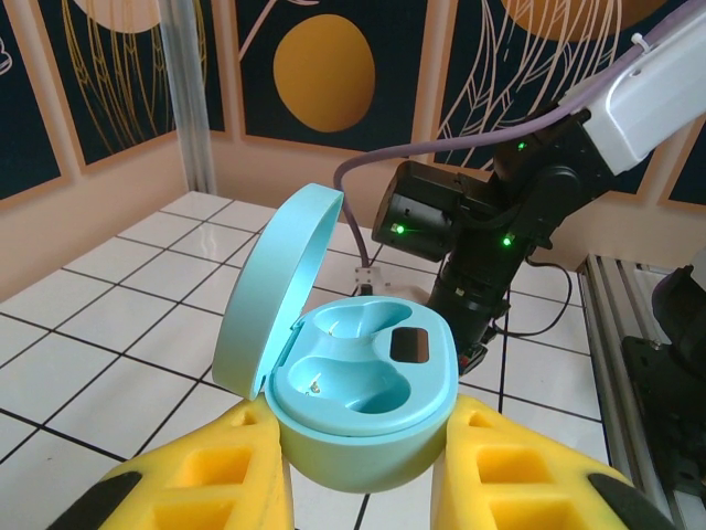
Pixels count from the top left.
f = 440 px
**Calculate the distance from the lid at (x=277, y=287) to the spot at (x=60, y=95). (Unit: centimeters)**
around 65.7 cm

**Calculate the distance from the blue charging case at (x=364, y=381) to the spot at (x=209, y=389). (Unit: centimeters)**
around 39.6 cm

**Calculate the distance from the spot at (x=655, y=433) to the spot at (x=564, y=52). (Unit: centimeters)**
around 48.6 cm

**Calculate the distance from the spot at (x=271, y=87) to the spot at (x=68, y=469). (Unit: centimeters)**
around 62.1 cm

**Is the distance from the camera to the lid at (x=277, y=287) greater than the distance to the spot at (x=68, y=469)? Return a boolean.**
false

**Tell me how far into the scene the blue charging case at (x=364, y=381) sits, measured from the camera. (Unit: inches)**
around 3.5 in

